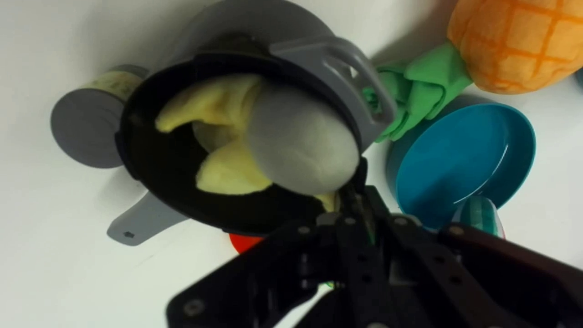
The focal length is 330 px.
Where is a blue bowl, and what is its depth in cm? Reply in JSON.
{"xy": [464, 154], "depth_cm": 28.3}
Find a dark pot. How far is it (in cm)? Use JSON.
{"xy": [155, 159], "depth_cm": 16.5}
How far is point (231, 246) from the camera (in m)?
0.294
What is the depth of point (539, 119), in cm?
28.2
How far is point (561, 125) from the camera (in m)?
0.288
